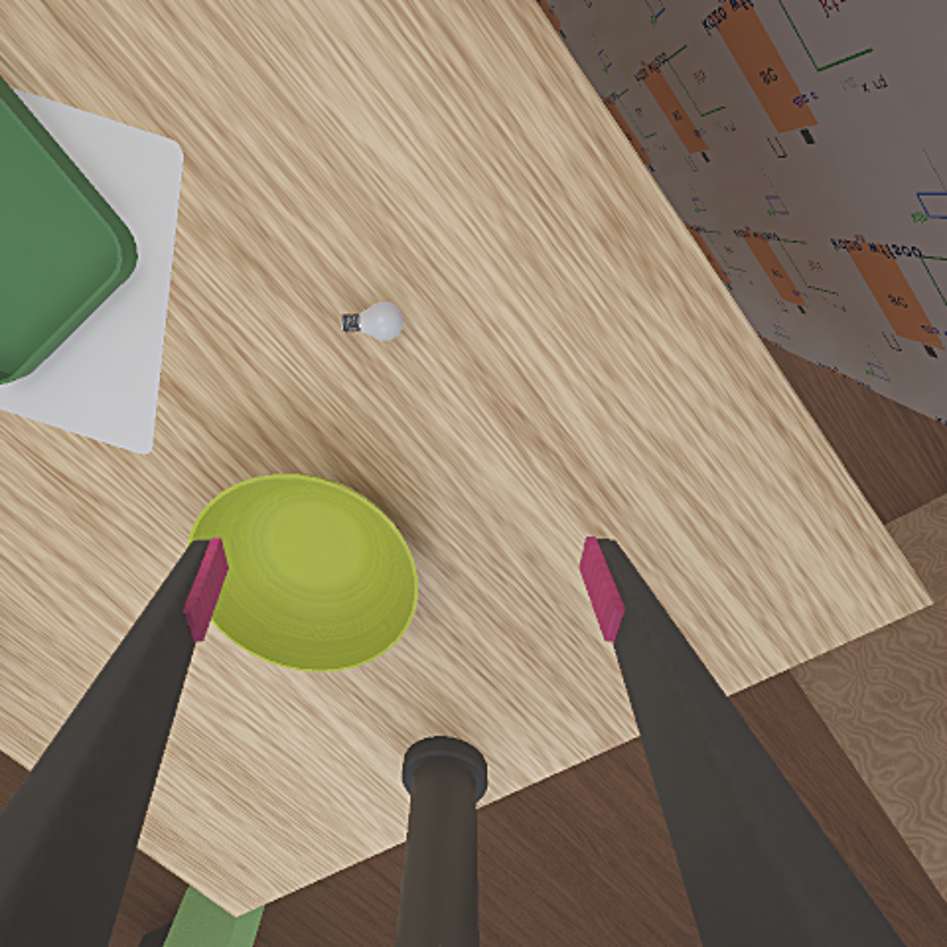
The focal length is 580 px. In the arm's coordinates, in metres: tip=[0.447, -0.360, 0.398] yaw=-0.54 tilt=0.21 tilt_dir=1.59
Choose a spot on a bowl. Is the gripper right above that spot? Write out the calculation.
Bowl: pixel (308, 573)
Where the gripper would land: (451, 315)
Gap right in the picture ≈ -0.122 m
Gap up in the picture ≈ -0.230 m
Picture right, in the arm's axes = (cos(yaw), sin(yaw)) = (cos(-0.54), sin(-0.54)) = (0.858, -0.514)
Picture up, in the arm's axes = (-sin(yaw), cos(yaw)) = (0.514, 0.858)
Move = gap right × picture right + gap up × picture up = -0.122 × (0.858, -0.514) + (-0.230) × (0.514, 0.858) = (-0.223, -0.135) m
Goal = tip + move = (0.447, -0.360) + (-0.223, -0.135) = (0.224, -0.495) m
Length of the move = √((-0.223)² + (-0.135)²) = 0.261 m
Lined up (within 0.02 m)? 0.261 ≥ 0.02, so no
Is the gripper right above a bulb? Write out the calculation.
Bulb: pixel (375, 322)
Where the gripper would land: (451, 315)
Gap right in the picture ≈ -0.051 m
Gap up in the picture ≈ -0.002 m
Picture right, in the arm's axes = (cos(yaw), sin(yaw)) = (cos(-0.54), sin(-0.54)) = (0.858, -0.514)
Picture up, in the arm's axes = (-sin(yaw), cos(yaw)) = (0.514, 0.858)
Move = gap right × picture right + gap up × picture up = -0.051 × (0.858, -0.514) + (-0.002) × (0.514, 0.858) = (-0.045, 0.024) m
Goal = tip + move = (0.447, -0.360) + (-0.045, 0.024) = (0.402, -0.336) m
Length of the move = √((-0.045)² + 0.024²) = 0.051 m
Lined up (within 0.02 m)? 0.051 ≥ 0.02, so no
